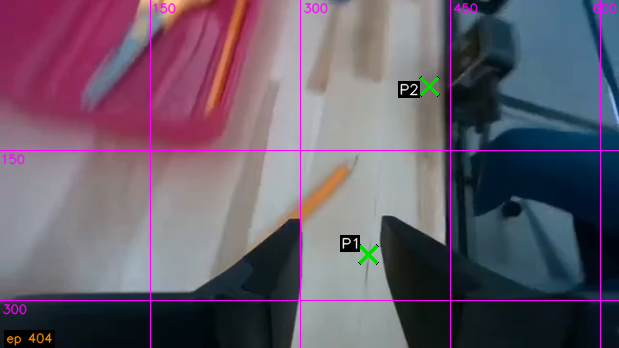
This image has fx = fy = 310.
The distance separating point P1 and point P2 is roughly 16.0 centimeters.
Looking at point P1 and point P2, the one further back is point P2.
